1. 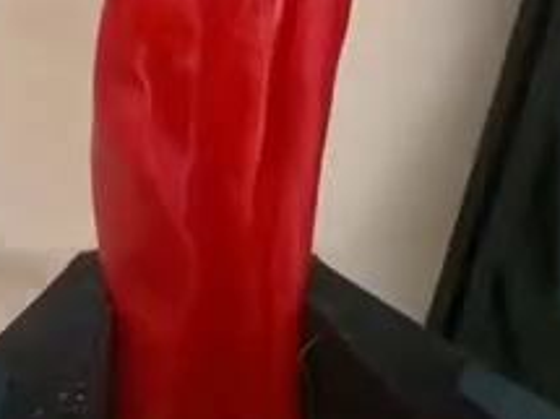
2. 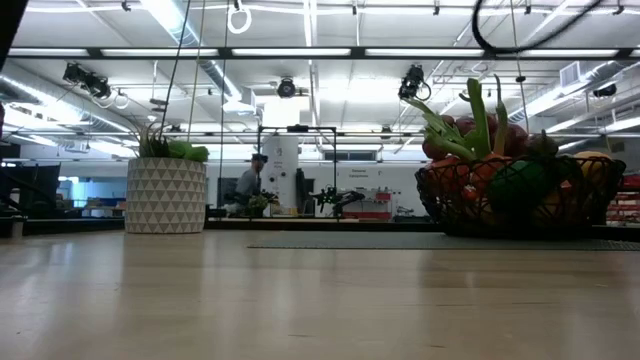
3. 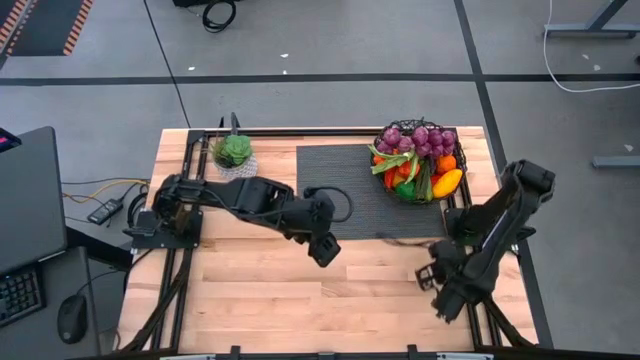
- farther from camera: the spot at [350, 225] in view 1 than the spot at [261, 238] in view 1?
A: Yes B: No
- A: Yes
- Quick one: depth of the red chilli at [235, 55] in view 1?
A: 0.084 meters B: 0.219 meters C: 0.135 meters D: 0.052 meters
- A: 0.084 meters
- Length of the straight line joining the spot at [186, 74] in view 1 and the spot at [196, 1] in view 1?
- 0.007 meters.
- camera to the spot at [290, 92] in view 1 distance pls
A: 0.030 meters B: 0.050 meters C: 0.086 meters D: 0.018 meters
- C: 0.086 meters
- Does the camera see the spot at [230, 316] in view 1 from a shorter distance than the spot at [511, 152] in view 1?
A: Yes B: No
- A: Yes
